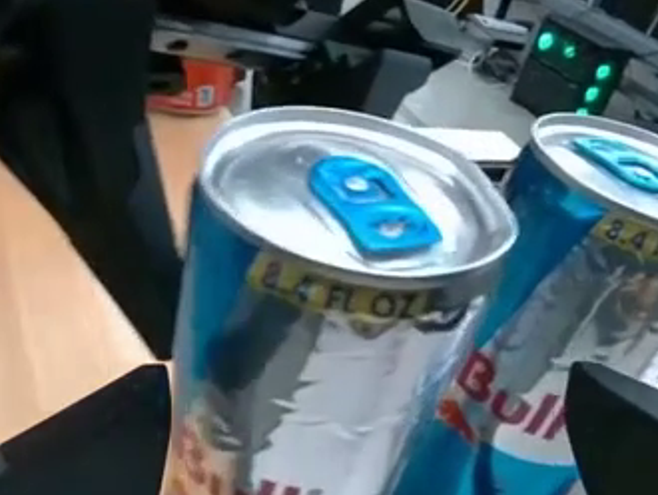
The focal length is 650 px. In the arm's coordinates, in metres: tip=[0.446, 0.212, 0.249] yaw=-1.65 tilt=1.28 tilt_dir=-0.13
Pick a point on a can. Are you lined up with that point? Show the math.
Can: pixel (335, 392)
Going straight down, the gripper lands at: (375, 400)
Offset right in the picture ~ -0.007 m
Offset up in the picture ~ -0.003 m
Picture right, in the arm's axes = (cos(yaw), sin(yaw)) = (cos(-1.65), sin(-1.65)) = (-0.079, -0.997)
Picture up, in the arm's axes = (-sin(yaw), cos(yaw)) = (0.997, -0.079)
Move = offset right * picture right + offset up * picture up = -0.007 * (-0.079, -0.997) + (-0.003) * (0.997, -0.079) = (-0.002, 0.007) m
New position = tip + move = (0.446, 0.212) + (-0.002, 0.007) = (0.444, 0.219) m
Distance to move = sqrt((-0.002)**2 + 0.007**2) = 0.007 m
Lined up (within 0.02 m)? 0.007 < 0.02, so yes
